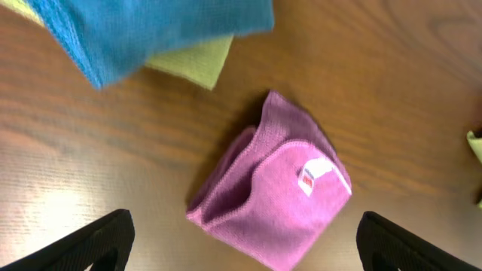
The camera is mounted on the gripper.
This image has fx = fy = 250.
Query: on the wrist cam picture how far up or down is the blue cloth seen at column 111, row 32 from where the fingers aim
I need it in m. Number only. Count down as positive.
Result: -0.064
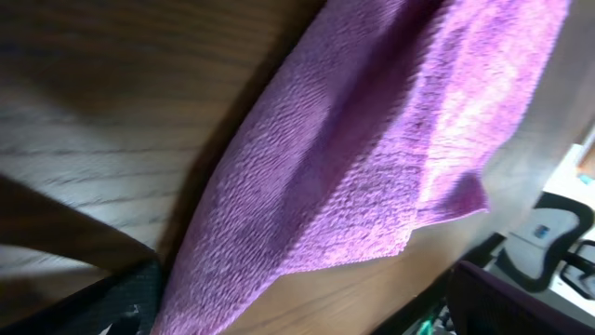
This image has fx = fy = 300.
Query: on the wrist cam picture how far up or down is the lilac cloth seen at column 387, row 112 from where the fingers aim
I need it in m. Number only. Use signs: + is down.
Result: -0.043
